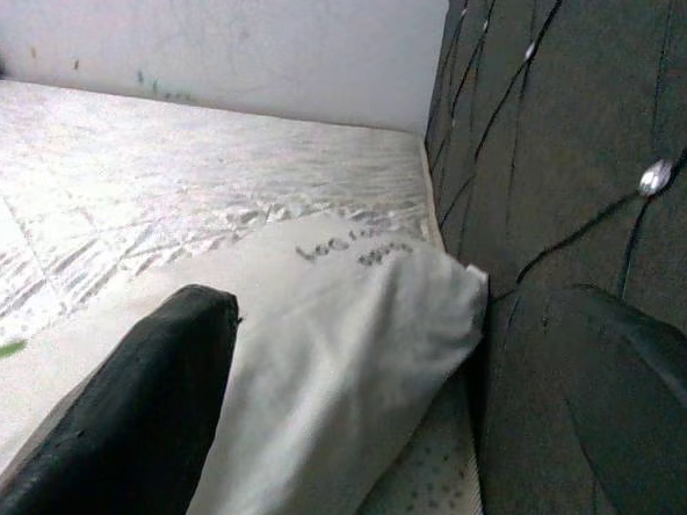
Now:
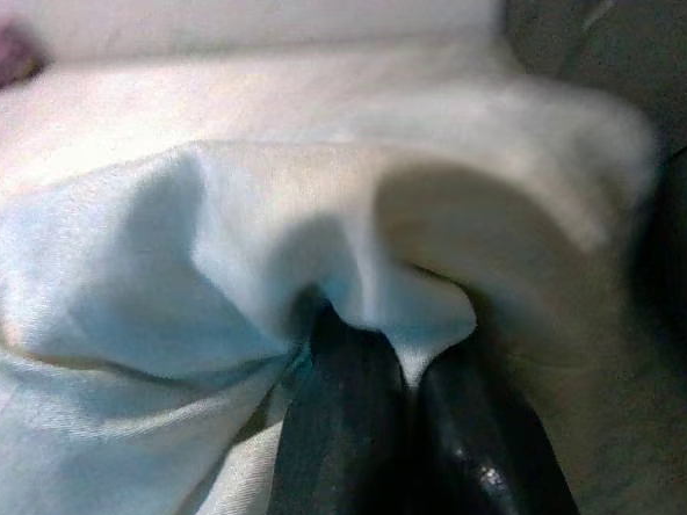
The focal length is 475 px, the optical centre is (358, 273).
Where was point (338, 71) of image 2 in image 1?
[282, 144]
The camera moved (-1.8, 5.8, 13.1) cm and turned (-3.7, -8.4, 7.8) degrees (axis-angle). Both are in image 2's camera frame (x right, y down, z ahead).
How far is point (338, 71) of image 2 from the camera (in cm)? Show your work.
Match in image 1: (282, 144)
Lens distortion: small
With the camera's turn undone = (282, 144) rotated by (3.7, 8.4, -7.8) degrees = (332, 120)
Disparity in y = 120 - 71 = 49 px
Pixels from centre = 120 - 273 = -153 px
Depth = (focal length × move down - pixels from centre × move ahead) / disparity = (475 × 5.8 - (-153) × 13.1) / 49 = (2755 - (-2004.3)) / 49 = 4759.3 / 49 = 97.1 cm
